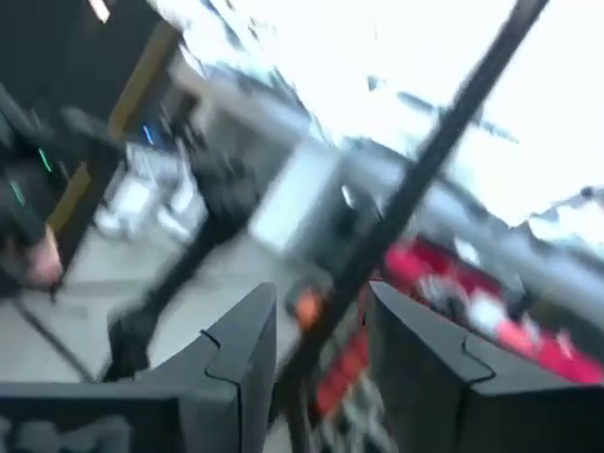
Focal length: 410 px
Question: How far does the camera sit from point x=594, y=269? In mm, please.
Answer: 3967

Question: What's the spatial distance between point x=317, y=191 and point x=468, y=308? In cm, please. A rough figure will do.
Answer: 327

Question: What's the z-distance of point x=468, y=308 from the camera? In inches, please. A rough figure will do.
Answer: 75

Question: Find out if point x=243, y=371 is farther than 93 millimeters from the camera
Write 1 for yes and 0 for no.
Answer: 0

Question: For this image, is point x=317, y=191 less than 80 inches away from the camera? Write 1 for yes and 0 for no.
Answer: 0

